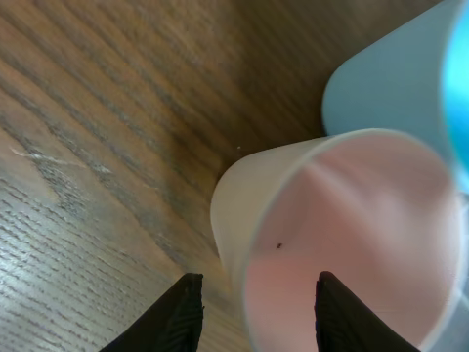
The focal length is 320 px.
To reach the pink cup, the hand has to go right.
